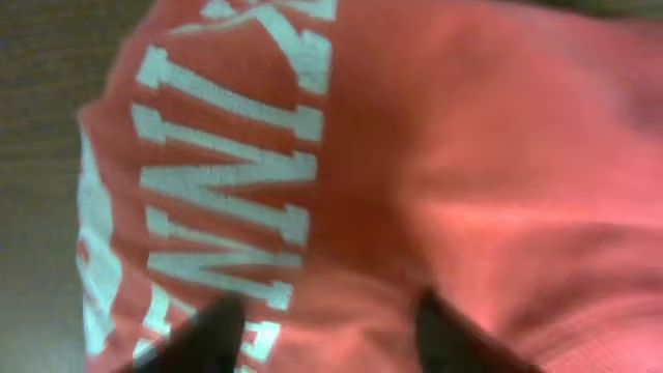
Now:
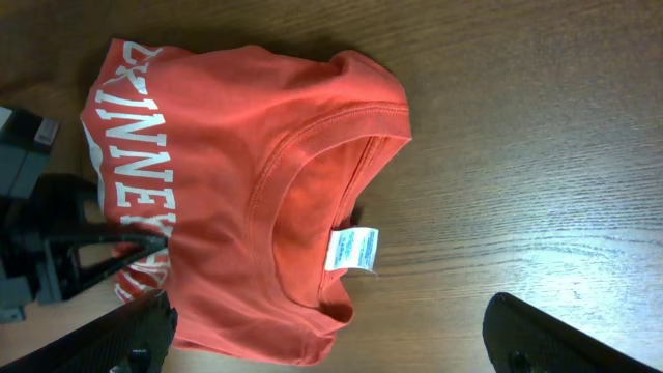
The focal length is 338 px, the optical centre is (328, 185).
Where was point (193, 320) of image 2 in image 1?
out of view
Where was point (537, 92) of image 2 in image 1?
out of view
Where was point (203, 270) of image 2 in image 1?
out of view
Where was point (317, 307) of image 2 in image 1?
out of view
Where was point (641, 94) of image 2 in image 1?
out of view
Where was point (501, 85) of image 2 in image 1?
out of view
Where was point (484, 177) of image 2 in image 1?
out of view
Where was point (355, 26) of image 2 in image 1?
out of view
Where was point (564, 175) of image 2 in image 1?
out of view
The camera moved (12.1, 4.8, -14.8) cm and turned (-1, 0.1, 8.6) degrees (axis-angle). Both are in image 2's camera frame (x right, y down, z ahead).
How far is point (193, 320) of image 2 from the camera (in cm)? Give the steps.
In image 1: out of view, so can't triangulate
Depth by eye ≈ 27.4 cm
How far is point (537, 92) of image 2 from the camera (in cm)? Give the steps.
In image 1: out of view, so can't triangulate
Depth by eye ≈ 21.7 cm
